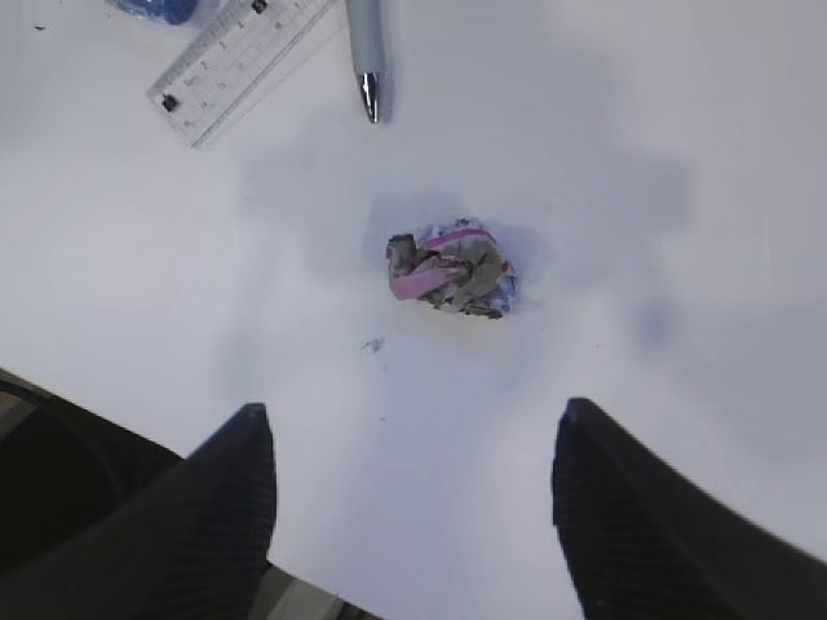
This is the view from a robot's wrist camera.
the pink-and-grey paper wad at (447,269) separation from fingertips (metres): 0.097
